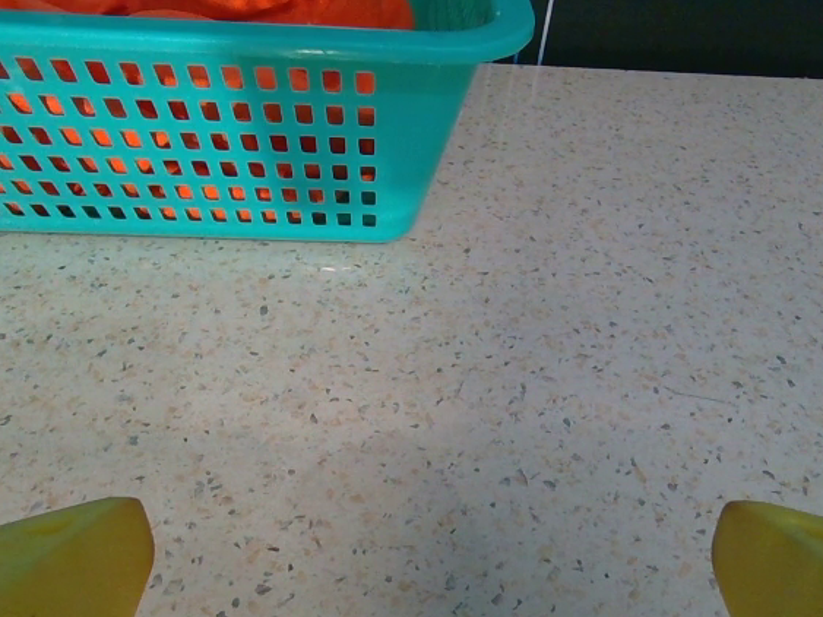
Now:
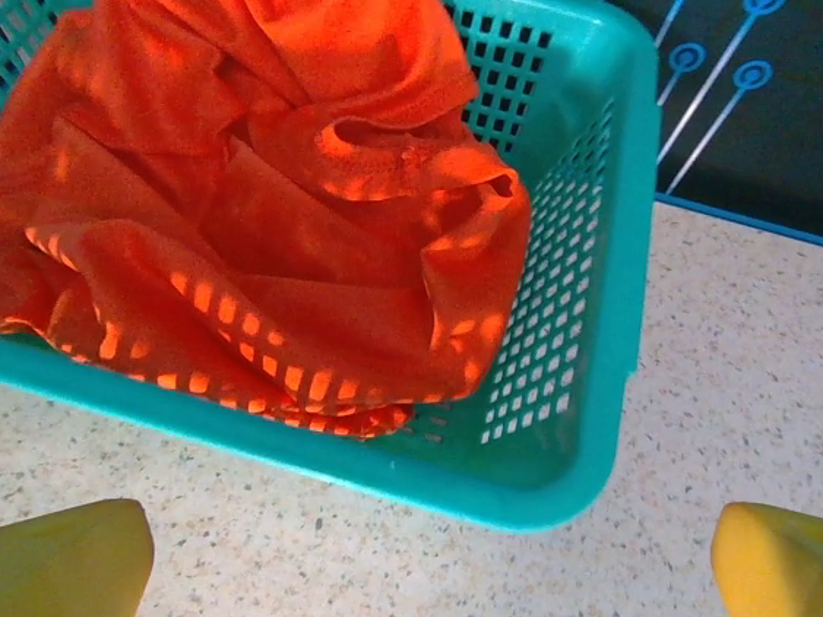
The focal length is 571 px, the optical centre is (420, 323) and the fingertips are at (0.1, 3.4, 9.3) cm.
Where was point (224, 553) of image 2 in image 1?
[155, 353]
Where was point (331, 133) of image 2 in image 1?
out of view
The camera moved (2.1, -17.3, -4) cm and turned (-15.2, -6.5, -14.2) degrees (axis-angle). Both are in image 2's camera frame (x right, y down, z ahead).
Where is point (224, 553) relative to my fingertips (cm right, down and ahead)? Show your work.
In image 1: (155, 353)
Lens distortion: small
Without the rotation = (155, 353) rotated by (15.2, 6.5, 14.2) degrees = (241, 145)
Parallax in y = 145 - 553 = -408 px
Pixels from centre = 145 - 323 = -178 px
Depth = (focal length * move down - pixels from centre * move ahead) / parallax = (571 * (-17.3) - (-178) * (-4)) / (-408) = (-9878.3 - 712) / (-408) = -10590.3 / (-408) = 26.0 cm
Right of the camera = (x - centre x) * depth / focal length = (224 - 420) * 26.0 / 571 = -8.9 cm
Down from the camera = (y - centre y) * depth / focal length = (553 - 323) * 26.0 / 571 = 10.5 cm
Offset = (right, down, depth) - fingertips = (-8.9, 10.5, 26.0) - (0.1, 3.4, 9.3) = (-9.0, 7.1, 16.7) cm
Would closing now pinch that exact spot? no
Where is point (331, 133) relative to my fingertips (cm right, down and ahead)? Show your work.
In image 1: out of view, so can't triangulate
Depth by eye ≈ 24.5 cm
Right of the camera = (x - centre x) * depth / focal length = (331 - 420) * 24.5 / 571 = -3.8 cm
Down from the camera = (y - centre y) * depth / focal length = (133 - 323) * 24.5 / 571 = -8.2 cm
Offset = (right, down, depth) - fingertips = (-3.8, -8.2, 24.5) - (0.1, 3.4, 9.3) = (-3.9, -11.6, 15.2) cm
Would closing now pinch that exact spot? no
